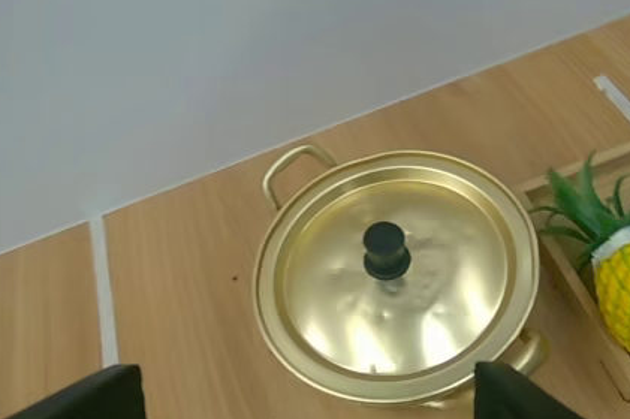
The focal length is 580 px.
Width-wise, the black knob comes in at 2.4cm.
Looking through the camera, the black knob is about 32.2cm away.
